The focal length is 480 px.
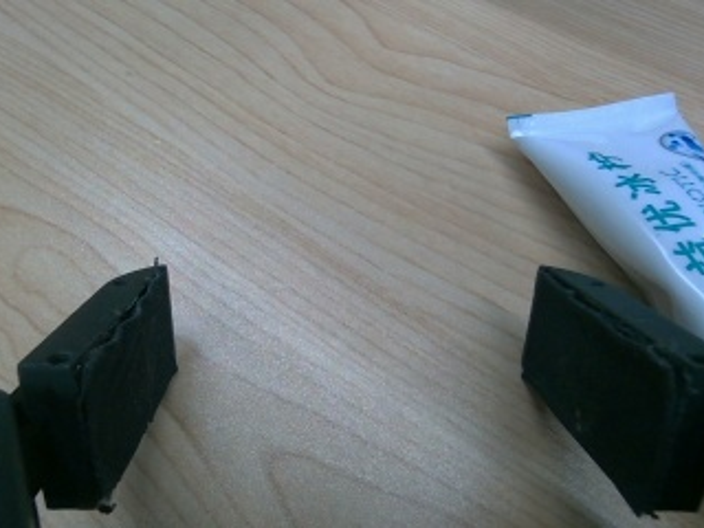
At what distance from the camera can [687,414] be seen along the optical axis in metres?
0.061

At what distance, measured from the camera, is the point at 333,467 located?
0.093 meters

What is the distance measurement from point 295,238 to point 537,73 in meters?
0.096

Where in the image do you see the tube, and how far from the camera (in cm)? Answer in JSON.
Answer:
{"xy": [645, 201], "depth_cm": 10.5}

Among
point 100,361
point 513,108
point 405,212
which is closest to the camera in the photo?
point 100,361

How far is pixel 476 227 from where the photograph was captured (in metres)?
0.123

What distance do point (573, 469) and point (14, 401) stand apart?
98 mm

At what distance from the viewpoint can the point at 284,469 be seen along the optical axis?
9.2 centimetres

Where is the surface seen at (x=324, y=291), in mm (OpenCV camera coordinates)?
(-7, 6, 111)

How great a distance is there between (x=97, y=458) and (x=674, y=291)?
10.3cm

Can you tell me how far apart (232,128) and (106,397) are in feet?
0.303

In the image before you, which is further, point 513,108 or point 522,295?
point 513,108

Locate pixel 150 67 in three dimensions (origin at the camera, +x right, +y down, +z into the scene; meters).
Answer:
(-0.064, -0.062, 0.145)

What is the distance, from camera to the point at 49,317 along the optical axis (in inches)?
4.04

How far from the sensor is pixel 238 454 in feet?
0.303

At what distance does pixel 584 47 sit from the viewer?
0.529ft

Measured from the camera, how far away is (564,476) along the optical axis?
0.096m

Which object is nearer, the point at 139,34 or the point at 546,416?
the point at 546,416
